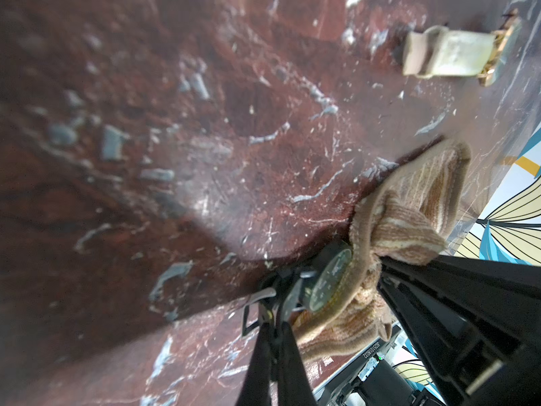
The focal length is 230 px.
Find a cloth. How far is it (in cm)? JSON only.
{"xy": [405, 219], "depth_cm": 12.7}
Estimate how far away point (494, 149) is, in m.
0.26
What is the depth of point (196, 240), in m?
0.08
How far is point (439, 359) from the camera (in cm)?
11.7
